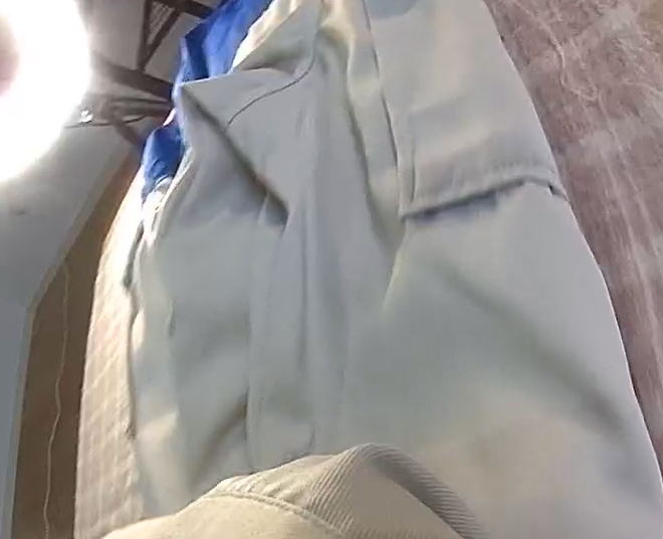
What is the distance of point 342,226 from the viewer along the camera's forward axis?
213 millimetres

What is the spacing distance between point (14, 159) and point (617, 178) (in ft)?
2.15

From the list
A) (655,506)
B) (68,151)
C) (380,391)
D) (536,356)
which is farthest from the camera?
(68,151)

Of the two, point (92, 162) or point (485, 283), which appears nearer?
point (485, 283)

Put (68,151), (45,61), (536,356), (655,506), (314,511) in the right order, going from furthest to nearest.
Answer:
(68,151) → (45,61) → (536,356) → (655,506) → (314,511)

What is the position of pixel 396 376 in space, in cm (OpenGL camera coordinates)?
(1.9, -3.0, -17.8)

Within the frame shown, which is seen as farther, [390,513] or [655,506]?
[655,506]

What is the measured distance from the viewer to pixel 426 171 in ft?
0.63

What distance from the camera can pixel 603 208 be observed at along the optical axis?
15.6 cm

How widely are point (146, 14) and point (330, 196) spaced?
3.692 ft

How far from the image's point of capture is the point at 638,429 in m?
0.13

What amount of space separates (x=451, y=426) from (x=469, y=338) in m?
0.02

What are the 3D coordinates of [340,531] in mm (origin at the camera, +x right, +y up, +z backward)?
(2, -36, -82)

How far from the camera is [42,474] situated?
76.01 inches

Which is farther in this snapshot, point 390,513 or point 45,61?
point 45,61

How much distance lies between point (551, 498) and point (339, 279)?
0.10 metres

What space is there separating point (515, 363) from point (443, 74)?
0.10 m

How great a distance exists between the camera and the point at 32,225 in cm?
221.3

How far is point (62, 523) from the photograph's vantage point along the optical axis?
1.59 meters

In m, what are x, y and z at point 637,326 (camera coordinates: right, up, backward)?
(0.075, -0.010, -0.139)

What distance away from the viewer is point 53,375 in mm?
2099

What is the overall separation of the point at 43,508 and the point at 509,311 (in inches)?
82.49

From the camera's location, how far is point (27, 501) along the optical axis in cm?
202.1
